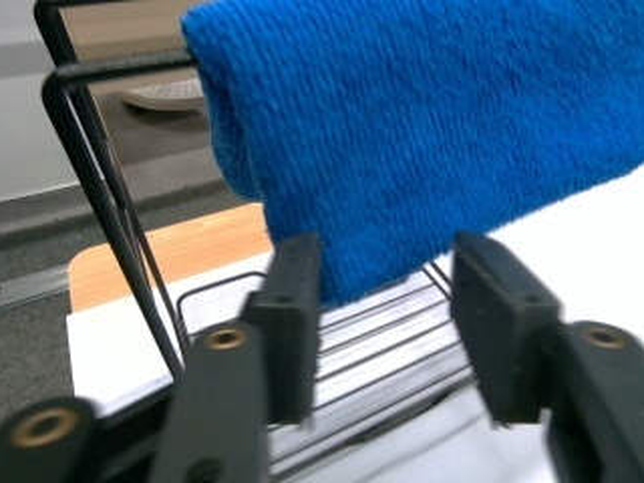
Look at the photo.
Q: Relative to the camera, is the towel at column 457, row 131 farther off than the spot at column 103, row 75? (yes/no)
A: Yes
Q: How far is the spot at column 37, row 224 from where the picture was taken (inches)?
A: Estimated at 50.0 inches.
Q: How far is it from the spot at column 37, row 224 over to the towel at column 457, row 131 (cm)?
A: approx 142.8 centimeters
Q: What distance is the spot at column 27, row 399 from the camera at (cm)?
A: Depth: 90.1 centimeters.
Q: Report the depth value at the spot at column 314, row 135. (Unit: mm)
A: Roughly 114 millimeters from the viewpoint.
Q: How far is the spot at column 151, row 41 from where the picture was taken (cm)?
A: I'd estimate 118.3 centimeters.
